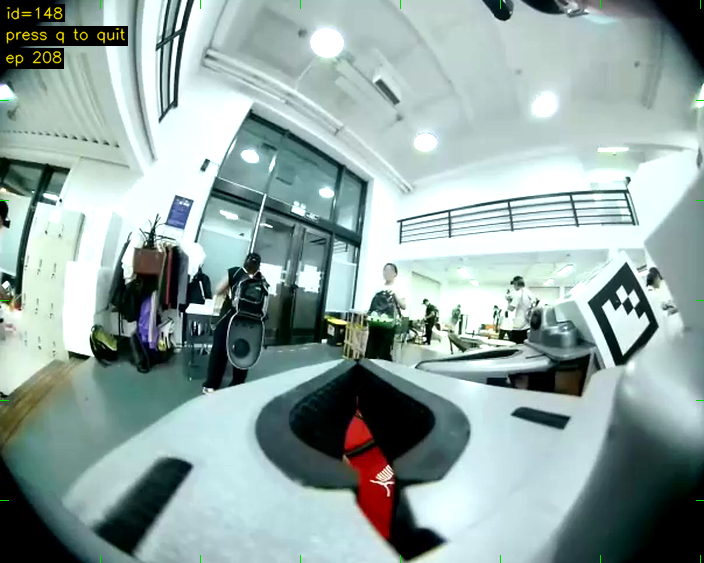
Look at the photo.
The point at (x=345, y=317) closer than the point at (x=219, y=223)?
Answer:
No
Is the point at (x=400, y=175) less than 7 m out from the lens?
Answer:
Yes
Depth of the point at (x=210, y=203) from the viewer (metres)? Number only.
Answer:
2.20
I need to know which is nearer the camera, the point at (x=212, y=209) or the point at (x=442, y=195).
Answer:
point at (x=212, y=209)
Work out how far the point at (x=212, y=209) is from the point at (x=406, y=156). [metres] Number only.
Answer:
4.72
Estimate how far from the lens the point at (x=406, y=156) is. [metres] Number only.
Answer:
4.06
